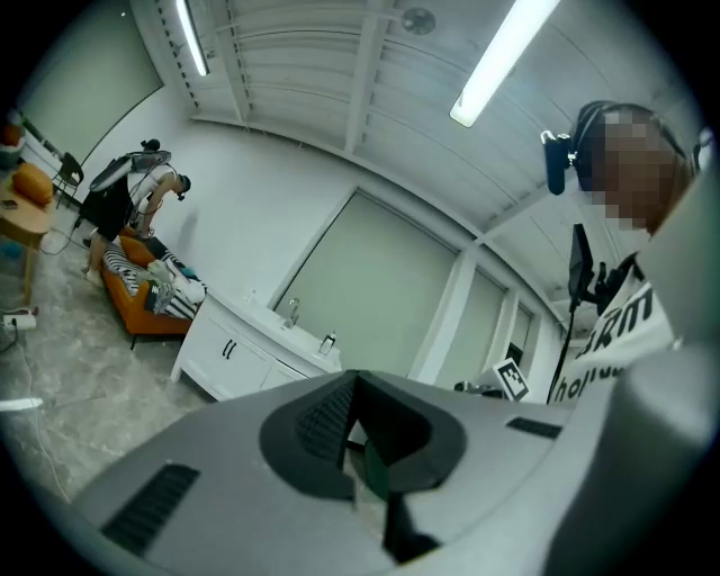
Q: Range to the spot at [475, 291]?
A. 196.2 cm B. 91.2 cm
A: A
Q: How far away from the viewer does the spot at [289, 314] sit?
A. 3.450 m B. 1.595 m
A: B
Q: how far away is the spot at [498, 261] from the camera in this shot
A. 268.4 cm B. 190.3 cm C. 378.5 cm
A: B
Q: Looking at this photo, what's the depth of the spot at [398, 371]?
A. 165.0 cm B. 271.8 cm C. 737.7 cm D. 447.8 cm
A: A
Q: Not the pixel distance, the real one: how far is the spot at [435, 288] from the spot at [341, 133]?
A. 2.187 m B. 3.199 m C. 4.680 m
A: A
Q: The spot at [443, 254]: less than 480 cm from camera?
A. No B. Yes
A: B
